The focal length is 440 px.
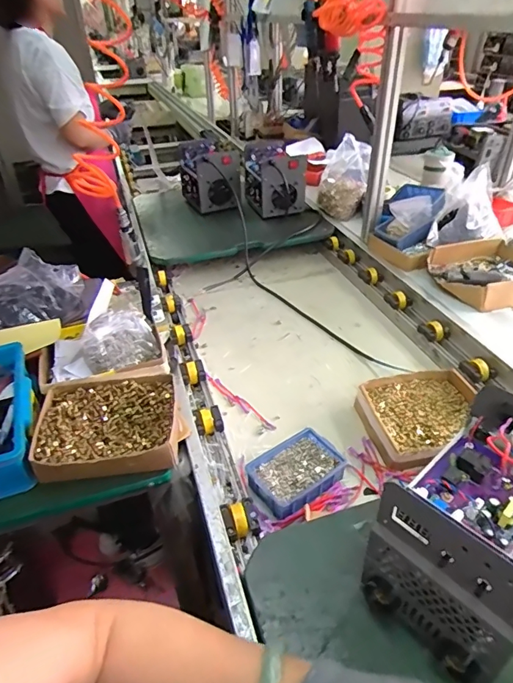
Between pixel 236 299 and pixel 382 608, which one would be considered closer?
pixel 382 608

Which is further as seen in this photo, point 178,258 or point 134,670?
point 178,258

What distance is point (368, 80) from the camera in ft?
3.748

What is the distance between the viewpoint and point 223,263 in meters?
1.445

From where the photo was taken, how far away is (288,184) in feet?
4.651

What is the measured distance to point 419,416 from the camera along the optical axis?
0.834 m

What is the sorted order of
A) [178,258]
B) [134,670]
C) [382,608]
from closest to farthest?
[134,670] → [382,608] → [178,258]

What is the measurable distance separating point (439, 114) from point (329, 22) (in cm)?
150.6

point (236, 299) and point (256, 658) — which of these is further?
point (236, 299)

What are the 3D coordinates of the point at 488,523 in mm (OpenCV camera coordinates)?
(227, 178, 433)

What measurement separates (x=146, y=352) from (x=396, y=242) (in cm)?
75.1

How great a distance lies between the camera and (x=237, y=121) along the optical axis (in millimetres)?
2570

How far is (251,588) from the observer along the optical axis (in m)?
0.543

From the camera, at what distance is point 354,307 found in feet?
3.852

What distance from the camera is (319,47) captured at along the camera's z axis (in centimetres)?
128.2

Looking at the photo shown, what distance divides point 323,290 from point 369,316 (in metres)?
0.185

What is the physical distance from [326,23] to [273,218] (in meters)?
0.568

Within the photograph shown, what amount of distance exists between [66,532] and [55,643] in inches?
23.98

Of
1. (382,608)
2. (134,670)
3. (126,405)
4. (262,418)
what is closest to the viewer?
(134,670)

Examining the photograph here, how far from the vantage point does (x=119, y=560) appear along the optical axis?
883 mm

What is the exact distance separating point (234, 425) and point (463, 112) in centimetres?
240.2

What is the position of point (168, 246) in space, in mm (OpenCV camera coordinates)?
(-285, -308, 1433)

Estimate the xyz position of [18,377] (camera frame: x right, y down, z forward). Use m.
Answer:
(-0.417, 0.064, 0.779)
